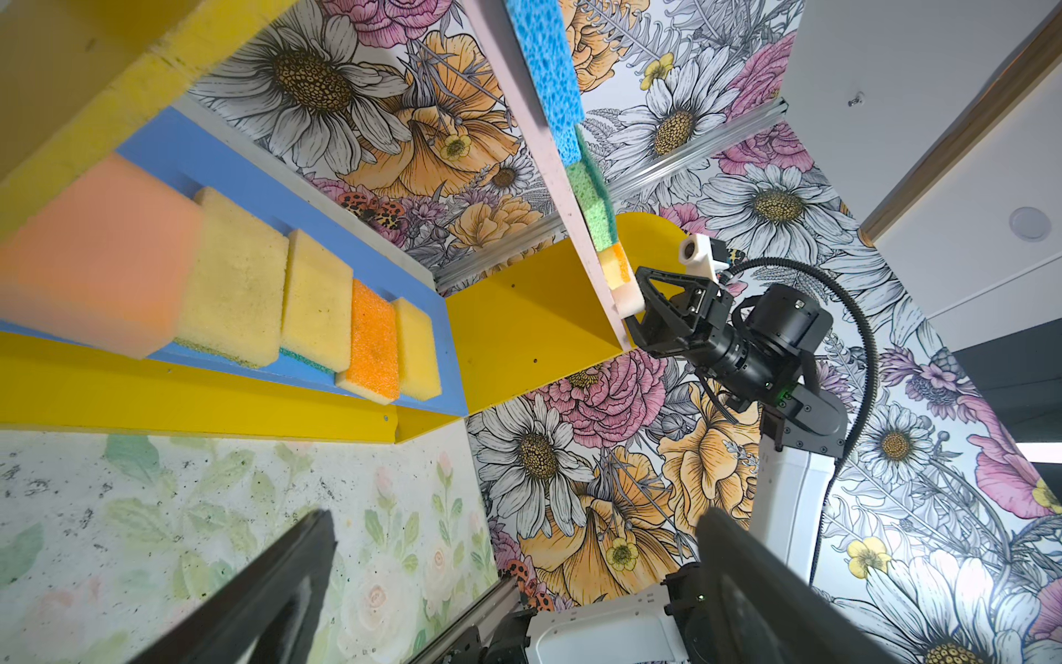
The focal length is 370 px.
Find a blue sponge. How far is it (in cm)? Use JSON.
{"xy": [540, 37], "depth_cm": 12.7}
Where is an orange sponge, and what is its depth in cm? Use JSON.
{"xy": [370, 379], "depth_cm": 37.3}
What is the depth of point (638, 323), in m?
0.440
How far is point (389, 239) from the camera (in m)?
0.910
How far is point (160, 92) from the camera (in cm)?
11.5
